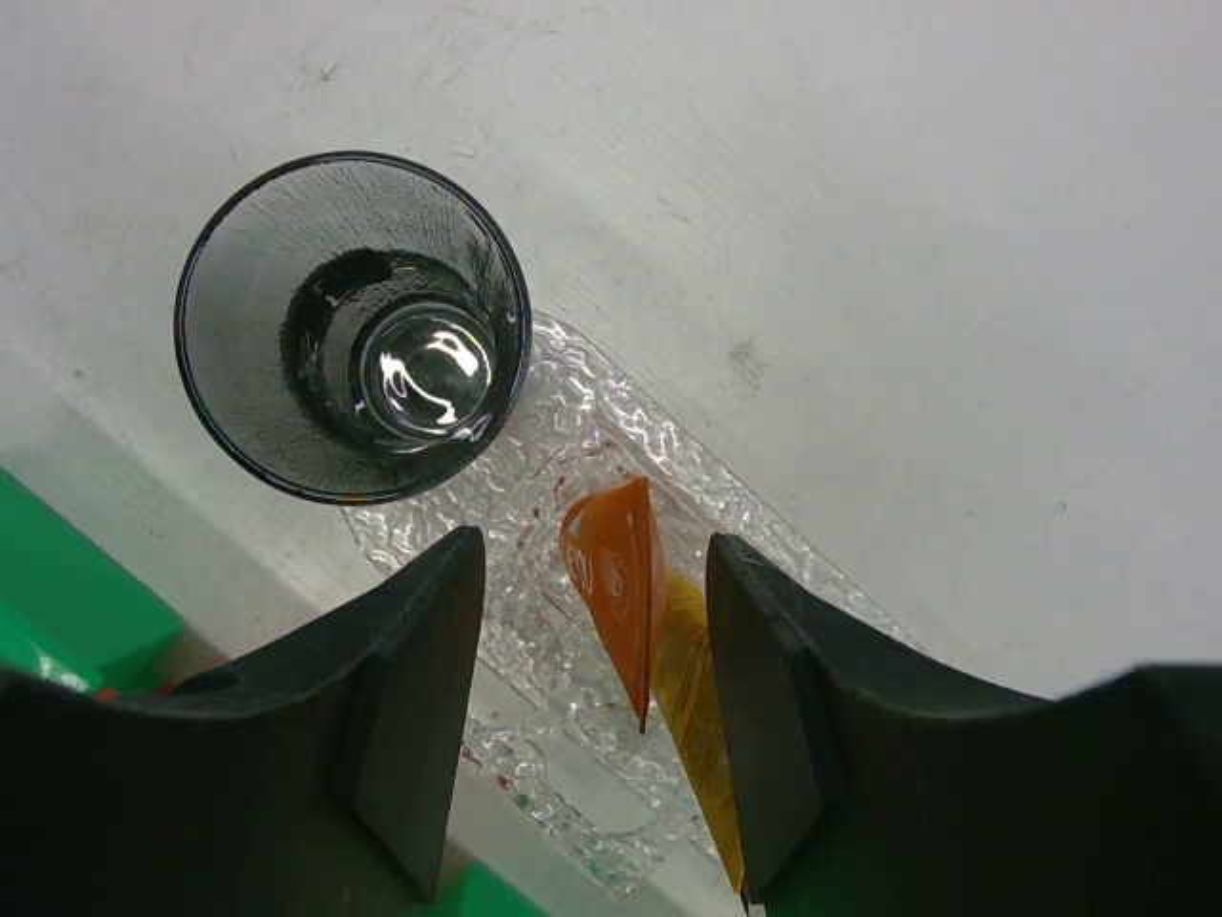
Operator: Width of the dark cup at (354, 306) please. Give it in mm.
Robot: 81 millimeters.
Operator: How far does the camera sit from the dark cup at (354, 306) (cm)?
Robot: 24.0 centimeters.
